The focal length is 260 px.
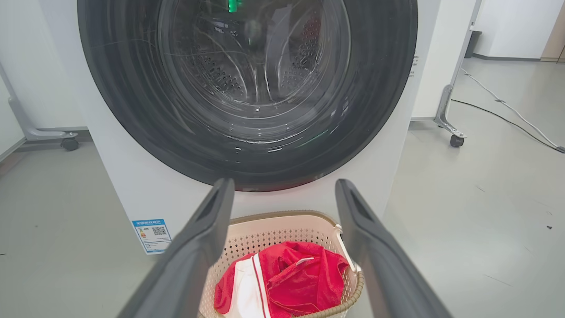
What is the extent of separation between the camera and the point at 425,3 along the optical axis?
363 millimetres

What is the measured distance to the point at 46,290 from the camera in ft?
1.791

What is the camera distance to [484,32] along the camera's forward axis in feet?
8.870

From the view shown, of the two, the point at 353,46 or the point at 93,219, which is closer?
the point at 353,46

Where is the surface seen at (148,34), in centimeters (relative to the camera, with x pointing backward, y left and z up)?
(-35.6, 19.1, 17.7)

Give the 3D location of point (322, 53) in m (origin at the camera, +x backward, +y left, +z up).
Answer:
(-0.418, -0.066, 0.176)

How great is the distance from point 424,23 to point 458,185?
674 millimetres

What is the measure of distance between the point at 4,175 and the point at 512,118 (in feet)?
7.707

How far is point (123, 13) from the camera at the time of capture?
1.057 feet

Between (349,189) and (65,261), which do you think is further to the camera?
(65,261)

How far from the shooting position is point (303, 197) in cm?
55.1

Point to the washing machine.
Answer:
[112, 169]

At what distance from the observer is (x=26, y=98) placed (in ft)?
3.099

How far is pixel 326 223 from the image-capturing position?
1.731ft

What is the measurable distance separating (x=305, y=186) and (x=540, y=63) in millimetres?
3775

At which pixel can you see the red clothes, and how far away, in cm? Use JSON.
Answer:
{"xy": [294, 284], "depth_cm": 45.6}

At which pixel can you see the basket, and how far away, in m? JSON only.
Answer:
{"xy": [268, 222], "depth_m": 0.543}

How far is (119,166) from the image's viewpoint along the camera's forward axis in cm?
46.2

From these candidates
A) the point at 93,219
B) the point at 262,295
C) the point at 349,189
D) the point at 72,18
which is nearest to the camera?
the point at 349,189

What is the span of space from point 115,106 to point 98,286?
1.391 ft
